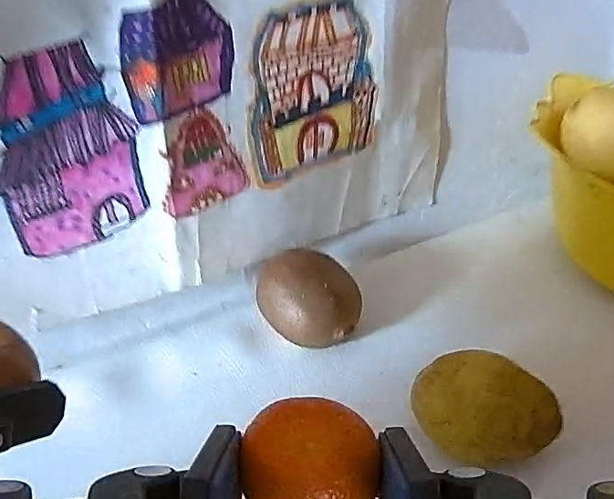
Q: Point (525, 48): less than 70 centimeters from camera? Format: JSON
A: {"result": true}
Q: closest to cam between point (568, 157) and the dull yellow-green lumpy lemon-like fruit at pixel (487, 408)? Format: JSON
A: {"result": "dull yellow-green lumpy lemon-like fruit at pixel (487, 408)"}
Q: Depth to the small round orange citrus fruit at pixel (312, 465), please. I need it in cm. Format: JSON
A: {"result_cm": 12.7}
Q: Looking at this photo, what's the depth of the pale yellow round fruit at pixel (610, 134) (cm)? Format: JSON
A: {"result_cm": 34.2}
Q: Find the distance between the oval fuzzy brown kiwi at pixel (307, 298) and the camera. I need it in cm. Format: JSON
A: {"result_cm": 37.9}
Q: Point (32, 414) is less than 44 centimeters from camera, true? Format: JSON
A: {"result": true}
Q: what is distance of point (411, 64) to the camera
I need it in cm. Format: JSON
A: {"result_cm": 40.8}
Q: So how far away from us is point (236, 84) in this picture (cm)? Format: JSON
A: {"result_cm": 35.7}
